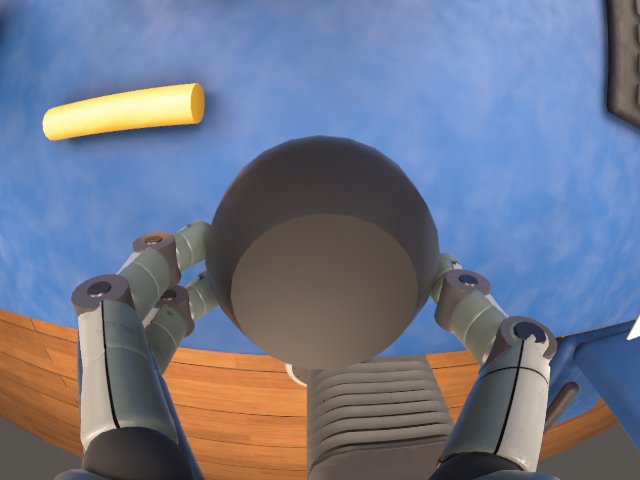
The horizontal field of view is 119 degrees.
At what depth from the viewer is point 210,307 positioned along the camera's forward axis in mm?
120

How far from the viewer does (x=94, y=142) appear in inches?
10.14

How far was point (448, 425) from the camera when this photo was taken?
483mm

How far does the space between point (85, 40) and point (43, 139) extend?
5.01 inches

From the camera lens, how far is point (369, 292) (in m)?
0.094

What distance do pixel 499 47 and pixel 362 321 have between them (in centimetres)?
30.6

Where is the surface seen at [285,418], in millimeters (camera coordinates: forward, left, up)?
(1549, 196, -1014)

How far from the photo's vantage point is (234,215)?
95mm

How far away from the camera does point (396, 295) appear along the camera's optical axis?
0.095 meters

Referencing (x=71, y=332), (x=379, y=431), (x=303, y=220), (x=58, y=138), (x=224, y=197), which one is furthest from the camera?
(x=71, y=332)

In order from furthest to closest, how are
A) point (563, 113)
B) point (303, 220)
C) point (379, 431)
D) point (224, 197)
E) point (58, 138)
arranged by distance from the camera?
point (379, 431), point (563, 113), point (58, 138), point (224, 197), point (303, 220)

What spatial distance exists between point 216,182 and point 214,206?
25mm

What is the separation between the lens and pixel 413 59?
241mm

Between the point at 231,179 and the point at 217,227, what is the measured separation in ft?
0.640

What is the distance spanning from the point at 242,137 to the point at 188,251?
0.190 meters

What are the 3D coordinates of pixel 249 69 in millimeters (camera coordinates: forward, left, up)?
(242, 63, 152)

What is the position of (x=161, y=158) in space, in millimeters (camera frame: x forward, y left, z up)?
(270, 156, 80)

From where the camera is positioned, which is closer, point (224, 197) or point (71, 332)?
point (224, 197)

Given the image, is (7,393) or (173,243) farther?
(7,393)

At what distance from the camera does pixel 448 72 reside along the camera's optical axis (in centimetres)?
24.5

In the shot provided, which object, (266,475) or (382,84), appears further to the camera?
(266,475)

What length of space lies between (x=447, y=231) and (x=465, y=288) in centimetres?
22.9

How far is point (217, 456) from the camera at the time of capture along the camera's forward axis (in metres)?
1.774
